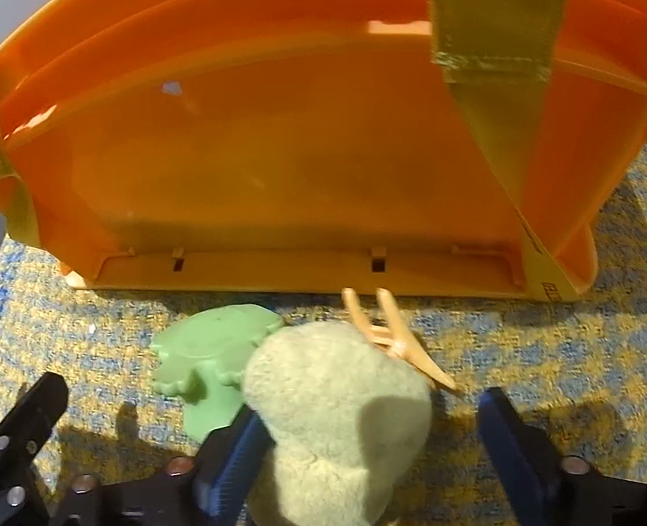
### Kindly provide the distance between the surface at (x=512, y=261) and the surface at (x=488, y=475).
approximately 98 mm

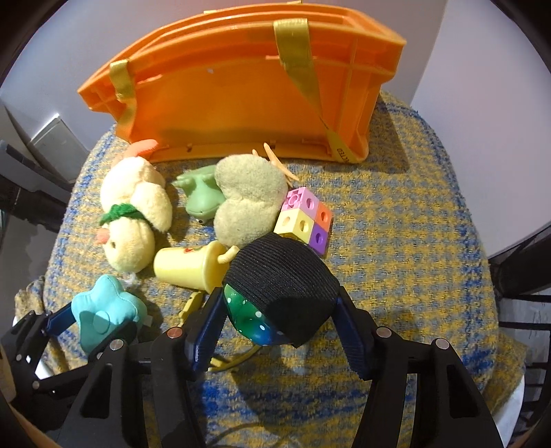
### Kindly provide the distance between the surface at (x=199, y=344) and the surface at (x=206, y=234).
approximately 142 mm

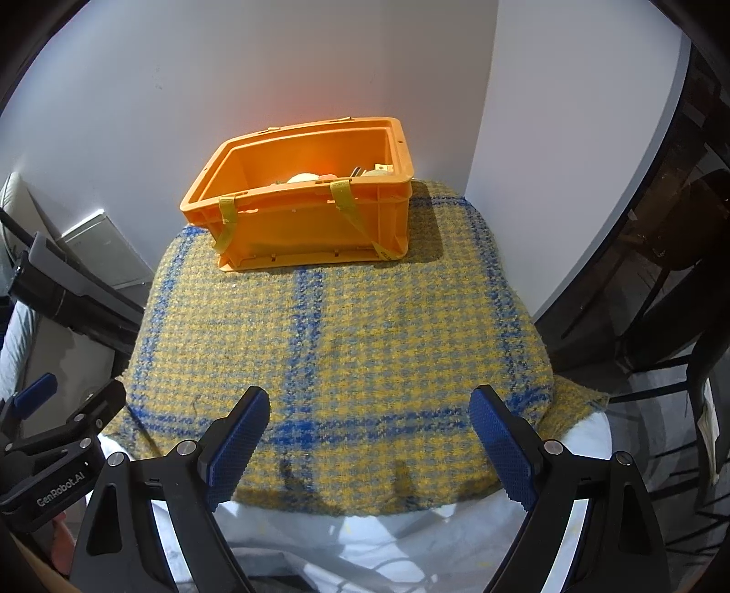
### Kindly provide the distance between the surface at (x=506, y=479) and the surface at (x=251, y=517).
approximately 292 mm

